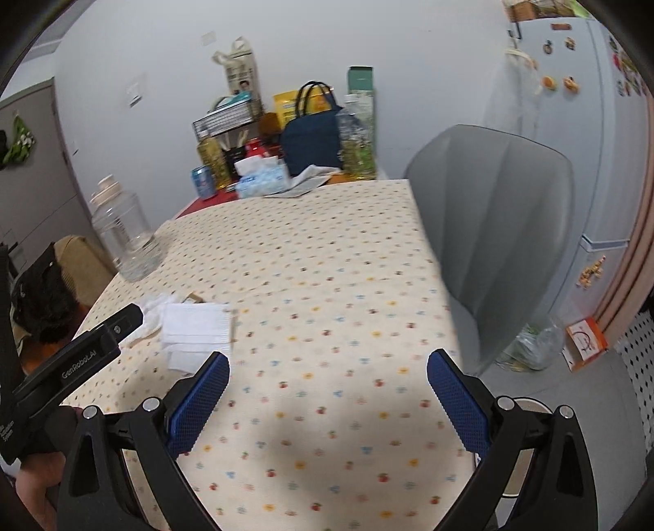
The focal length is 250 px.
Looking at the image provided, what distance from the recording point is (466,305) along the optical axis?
2.032 ft

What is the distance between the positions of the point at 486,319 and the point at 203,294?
601 millimetres

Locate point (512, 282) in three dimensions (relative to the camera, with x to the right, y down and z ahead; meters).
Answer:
(0.388, 0.005, 0.421)

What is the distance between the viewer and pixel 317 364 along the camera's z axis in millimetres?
236

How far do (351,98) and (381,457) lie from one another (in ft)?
2.22

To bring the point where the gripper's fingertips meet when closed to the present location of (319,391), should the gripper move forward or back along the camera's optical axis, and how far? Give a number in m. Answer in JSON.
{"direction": "forward", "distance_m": 0.085}

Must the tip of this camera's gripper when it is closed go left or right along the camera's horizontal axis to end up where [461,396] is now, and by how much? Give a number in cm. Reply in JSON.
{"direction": "right", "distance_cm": 4.8}

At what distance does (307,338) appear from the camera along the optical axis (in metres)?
0.26

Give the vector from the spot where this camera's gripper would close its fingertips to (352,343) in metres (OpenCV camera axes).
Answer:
(0.025, 0.028, 0.121)

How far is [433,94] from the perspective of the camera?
740 mm

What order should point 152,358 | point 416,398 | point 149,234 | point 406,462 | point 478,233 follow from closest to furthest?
point 406,462 < point 416,398 < point 152,358 < point 149,234 < point 478,233

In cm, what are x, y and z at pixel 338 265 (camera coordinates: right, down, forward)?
(1.6, -2.1, 35.1)

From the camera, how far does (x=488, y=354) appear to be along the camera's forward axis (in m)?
0.47

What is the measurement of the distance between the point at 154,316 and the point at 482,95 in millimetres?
1306

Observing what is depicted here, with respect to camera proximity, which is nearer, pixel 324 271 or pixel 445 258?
pixel 324 271

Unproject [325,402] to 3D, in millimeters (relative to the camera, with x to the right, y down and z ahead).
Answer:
(-1, 109, 204)

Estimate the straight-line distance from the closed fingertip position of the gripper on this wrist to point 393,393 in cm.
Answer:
11.2

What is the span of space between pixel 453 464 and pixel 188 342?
0.965 ft

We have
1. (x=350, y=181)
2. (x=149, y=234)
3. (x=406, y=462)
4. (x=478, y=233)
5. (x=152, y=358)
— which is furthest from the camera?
(x=350, y=181)

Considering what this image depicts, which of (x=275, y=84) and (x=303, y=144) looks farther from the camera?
(x=275, y=84)

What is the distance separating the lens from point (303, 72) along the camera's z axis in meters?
0.73

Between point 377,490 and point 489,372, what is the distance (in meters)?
0.99

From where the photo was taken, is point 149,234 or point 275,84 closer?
point 149,234

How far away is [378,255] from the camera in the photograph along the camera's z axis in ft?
1.17

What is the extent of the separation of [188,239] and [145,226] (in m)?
0.12

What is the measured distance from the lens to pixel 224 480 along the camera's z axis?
0.15 m

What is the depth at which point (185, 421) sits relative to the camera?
65 mm
